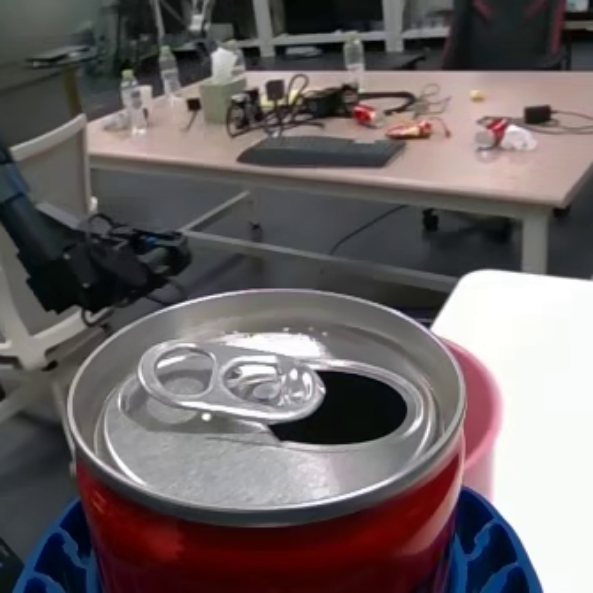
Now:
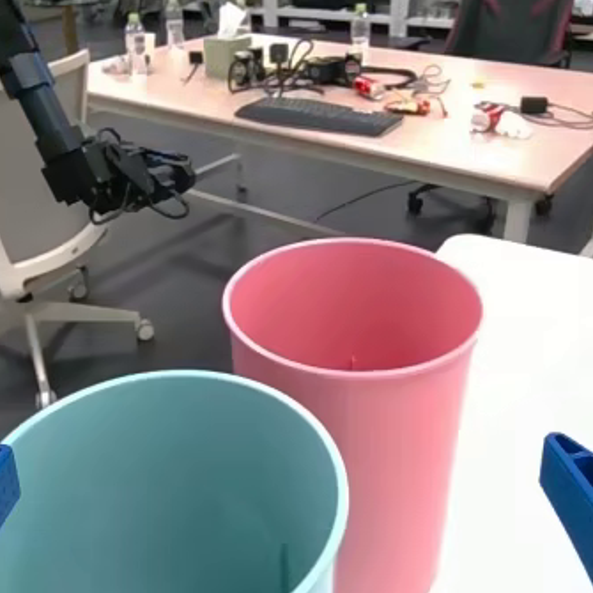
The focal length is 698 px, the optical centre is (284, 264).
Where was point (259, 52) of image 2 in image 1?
[255, 92]
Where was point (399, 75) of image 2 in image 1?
[398, 98]
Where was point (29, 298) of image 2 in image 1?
[53, 365]
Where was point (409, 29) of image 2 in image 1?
[405, 42]
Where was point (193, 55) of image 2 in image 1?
[191, 102]
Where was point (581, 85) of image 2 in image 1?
[584, 87]
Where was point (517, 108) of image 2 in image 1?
[521, 120]
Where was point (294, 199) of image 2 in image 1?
[309, 229]
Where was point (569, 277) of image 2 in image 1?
out of view
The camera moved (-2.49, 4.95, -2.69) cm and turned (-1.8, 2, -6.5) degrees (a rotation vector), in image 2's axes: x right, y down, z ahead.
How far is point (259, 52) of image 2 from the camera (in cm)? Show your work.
In image 1: (255, 92)
Lens distortion: small
Corrected for the turn = (255, 92) rotated by (1.8, -2, 6.5) degrees = (251, 65)
Parallax in y = 65 - 52 = 13 px
Pixels from centre = 65 - 264 = -199 px
Depth = (focal length * move down - pixels from centre * move ahead) / parallax = (698 * 4.95 - (-199) * (-2.69)) / 13 = (3455.1 - 535.31) / 13 = 2919.79 / 13 = 224.6 cm
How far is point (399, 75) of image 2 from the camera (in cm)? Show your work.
In image 1: (398, 98)
Lens distortion: small
Corrected for the turn = (398, 98) rotated by (1.8, -2, 6.5) degrees = (393, 88)
Parallax in y = 88 - 75 = 13 px
Pixels from centre = 88 - 264 = -176 px
Depth = (focal length * move down - pixels from centre * move ahead) / parallax = (698 * 4.95 - (-176) * (-2.69)) / 13 = (3455.1 - 473.44) / 13 = 2981.66 / 13 = 229.4 cm
